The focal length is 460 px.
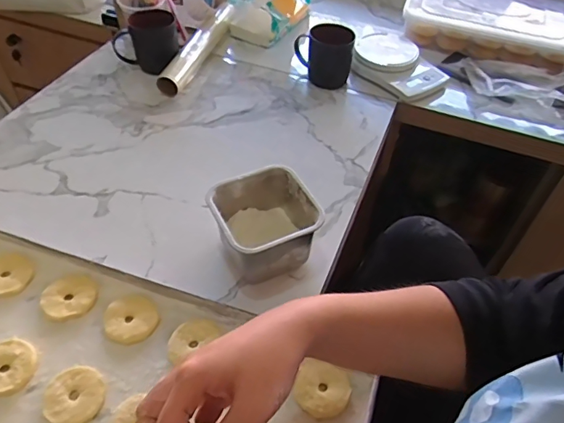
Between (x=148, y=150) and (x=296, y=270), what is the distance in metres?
0.32

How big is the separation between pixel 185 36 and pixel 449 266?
2.434ft

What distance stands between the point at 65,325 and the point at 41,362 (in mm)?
44

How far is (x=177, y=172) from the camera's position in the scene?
71.1 centimetres

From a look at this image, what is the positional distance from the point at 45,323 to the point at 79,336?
0.145 ft

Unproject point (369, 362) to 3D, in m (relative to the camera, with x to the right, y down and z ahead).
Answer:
(0.068, 0.117, 0.355)

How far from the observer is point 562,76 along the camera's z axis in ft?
2.65

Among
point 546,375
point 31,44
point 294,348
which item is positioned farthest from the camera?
point 31,44

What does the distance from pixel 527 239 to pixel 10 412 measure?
90.4 cm

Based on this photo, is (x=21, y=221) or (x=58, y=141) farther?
(x=58, y=141)

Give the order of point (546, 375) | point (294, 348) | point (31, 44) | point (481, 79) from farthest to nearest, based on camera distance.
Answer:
1. point (31, 44)
2. point (481, 79)
3. point (294, 348)
4. point (546, 375)

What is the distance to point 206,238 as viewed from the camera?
2.045 ft

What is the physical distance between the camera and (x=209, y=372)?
0.29 m

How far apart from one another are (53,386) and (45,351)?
0.05 meters

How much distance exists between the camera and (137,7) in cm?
89.7

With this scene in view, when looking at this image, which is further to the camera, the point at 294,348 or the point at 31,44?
the point at 31,44

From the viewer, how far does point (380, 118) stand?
79.7 cm

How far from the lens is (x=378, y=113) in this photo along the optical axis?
0.81m

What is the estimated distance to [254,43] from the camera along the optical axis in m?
0.97

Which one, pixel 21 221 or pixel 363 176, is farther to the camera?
pixel 363 176

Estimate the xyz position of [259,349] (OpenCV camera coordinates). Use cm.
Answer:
(-1.4, 8.8, 29.7)

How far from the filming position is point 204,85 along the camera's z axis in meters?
0.86

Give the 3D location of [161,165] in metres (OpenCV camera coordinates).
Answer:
(-0.184, -0.071, 0.719)
